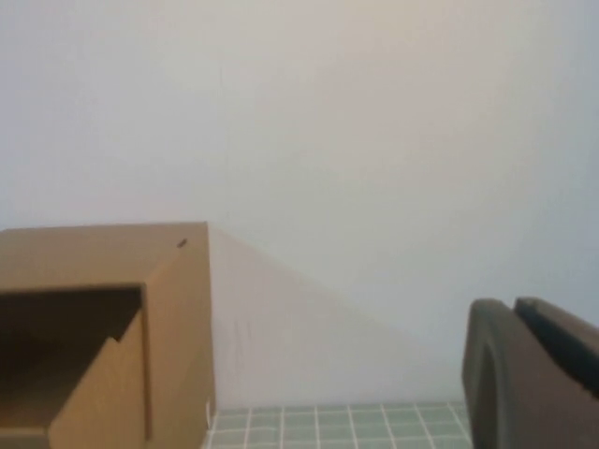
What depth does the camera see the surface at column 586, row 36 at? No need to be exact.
~74 centimeters

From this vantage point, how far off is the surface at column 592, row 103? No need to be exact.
~76 centimeters

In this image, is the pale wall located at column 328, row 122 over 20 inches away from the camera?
Yes

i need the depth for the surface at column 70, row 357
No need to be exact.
~58 centimeters

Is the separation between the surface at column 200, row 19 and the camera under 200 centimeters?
Yes

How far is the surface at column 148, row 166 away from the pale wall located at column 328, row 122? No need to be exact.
~25 centimeters

